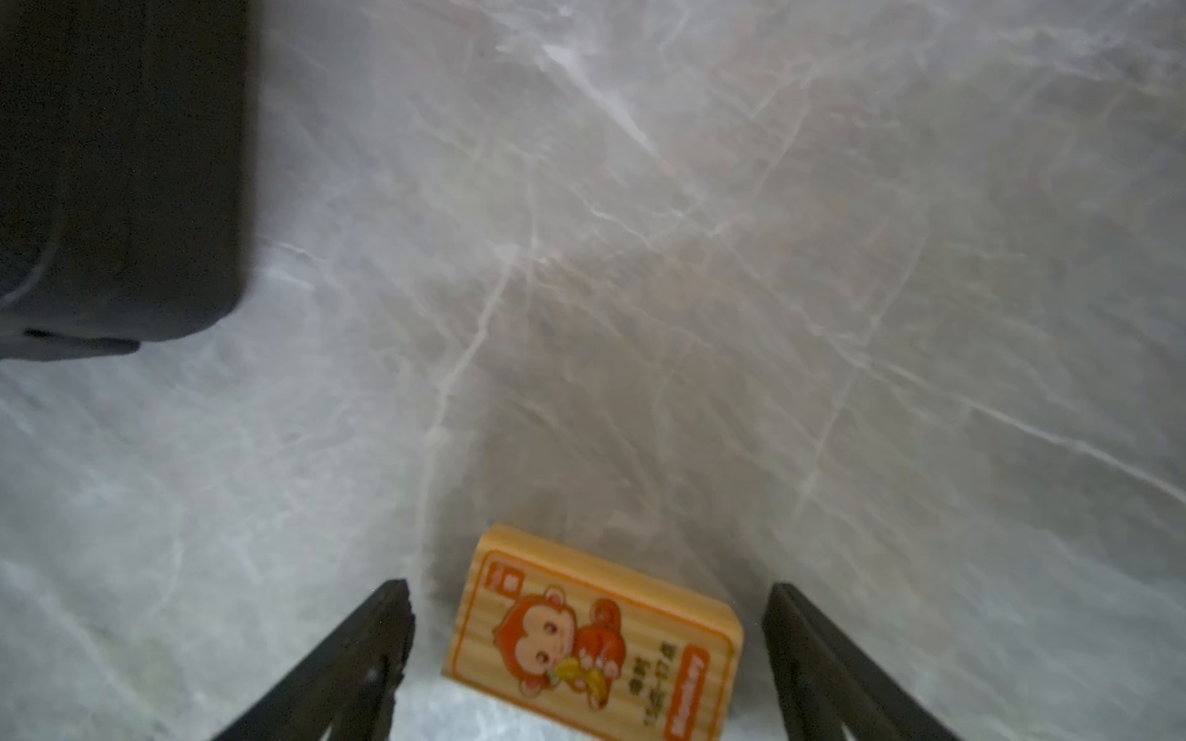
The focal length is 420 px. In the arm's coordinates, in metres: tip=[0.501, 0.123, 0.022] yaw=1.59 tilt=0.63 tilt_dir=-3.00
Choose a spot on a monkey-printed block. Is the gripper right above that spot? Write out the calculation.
Monkey-printed block: at (597, 635)
Where the gripper would land: (591, 607)
Error right in the image ≈ 0.002 m
Error up in the image ≈ -0.004 m
Image right, in the arm's axes = (cos(yaw), sin(yaw)) = (cos(1.59), sin(1.59)) = (-0.019, 1.000)
Image up, in the arm's axes = (-sin(yaw), cos(yaw)) = (-1.000, -0.019)
Move = error right · image right + error up · image up = 0.002 · (-0.019, 1.000) + (-0.004) · (-1.000, -0.019) = (0.004, 0.002) m
Target = tip + move = (0.501, 0.123) + (0.004, 0.002) = (0.505, 0.125) m
Distance to move = √(0.004² + 0.002²) = 0.004 m
Lined up (within 0.02 m)? 0.004 < 0.02, so yes
